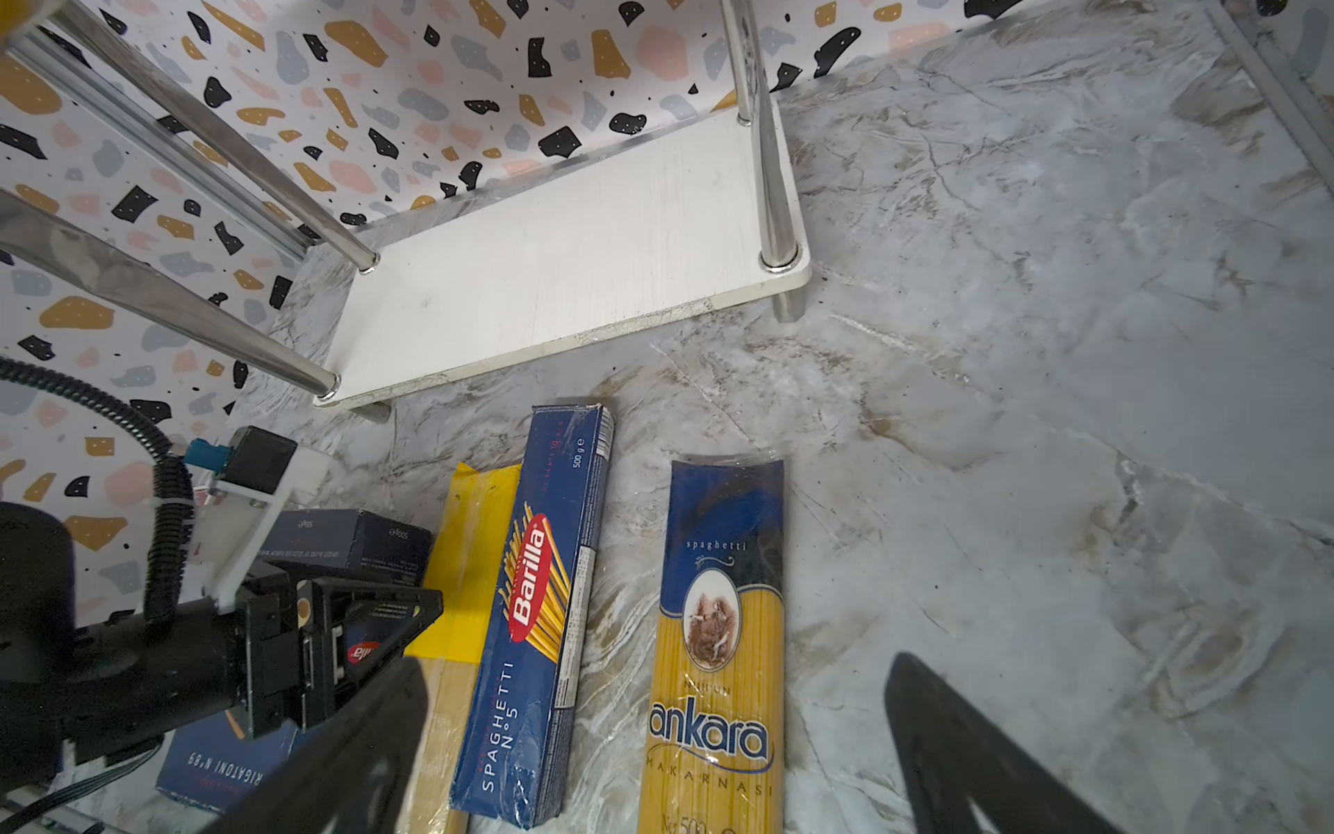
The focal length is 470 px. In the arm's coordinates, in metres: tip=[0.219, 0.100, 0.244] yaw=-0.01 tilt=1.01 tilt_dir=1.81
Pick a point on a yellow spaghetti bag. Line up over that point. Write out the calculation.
Yellow spaghetti bag: pixel (711, 789)
Going straight down, the gripper lands at: (795, 688)
Error right in the image ≈ -0.049 m
Error up in the image ≈ -0.045 m
Image right, in the arm's axes = (cos(yaw), sin(yaw)) = (cos(-0.01), sin(-0.01)) = (1.000, -0.010)
Image up, in the arm's axes = (-sin(yaw), cos(yaw)) = (0.010, 1.000)
Move = error right × image right + error up × image up = -0.049 × (1.000, -0.010) + (-0.045) × (0.010, 1.000) = (-0.049, -0.045) m
Target = tip + move = (0.219, 0.100) + (-0.049, -0.045) = (0.170, 0.055) m
Length of the move = √((-0.049)² + (-0.045)²) = 0.067 m
Already lined up (within 0.02 m)? 0.067 ≥ 0.02, so no
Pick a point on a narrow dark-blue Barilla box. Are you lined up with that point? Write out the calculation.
Narrow dark-blue Barilla box: pixel (521, 719)
Going straight down, the gripper lands at: (795, 688)
Error right in the image ≈ -0.168 m
Error up in the image ≈ -0.018 m
Image right, in the arm's axes = (cos(yaw), sin(yaw)) = (cos(-0.01), sin(-0.01)) = (1.000, -0.010)
Image up, in the arm's axes = (-sin(yaw), cos(yaw)) = (0.010, 1.000)
Move = error right × image right + error up × image up = -0.168 × (1.000, -0.010) + (-0.018) × (0.010, 1.000) = (-0.168, -0.016) m
Target = tip + move = (0.219, 0.100) + (-0.168, -0.016) = (0.051, 0.084) m
Length of the move = √((-0.168)² + (-0.016)²) = 0.169 m
Lined up (within 0.02 m)? 0.169 ≥ 0.02, so no
